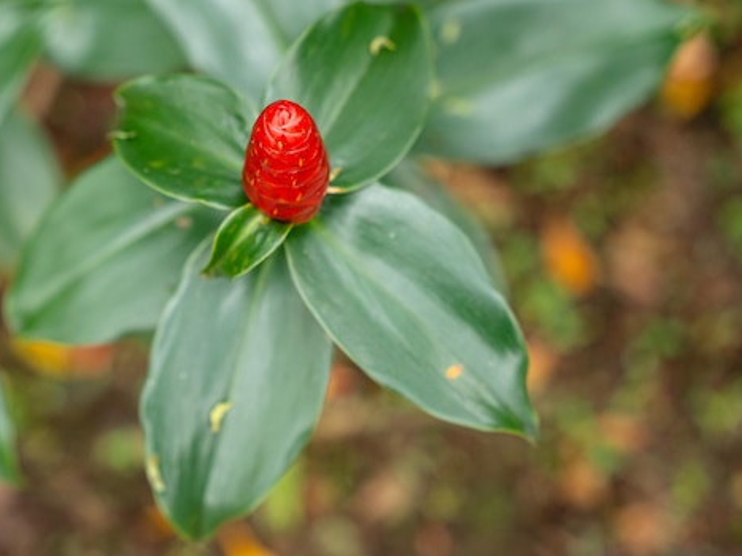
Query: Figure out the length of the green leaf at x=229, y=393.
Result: Approximately 0.135 m.
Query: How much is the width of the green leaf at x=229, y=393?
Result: It measures about 0.079 m.
